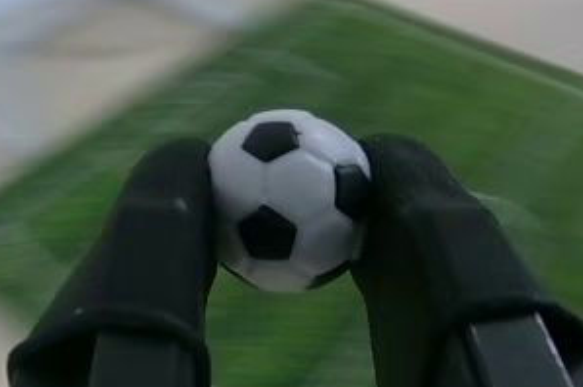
Prompt: How wide must the gripper open to fit around the tiny white-and-black soccer ball near (290, 202)? Report lengths in inches. Answer in JSON.
Response: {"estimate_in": 0.6}

Prompt: How far into the scene is the tiny white-and-black soccer ball near (290, 202), counting from the camera? Report lengths in inches. Answer in JSON.
Response: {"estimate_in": 3.4}

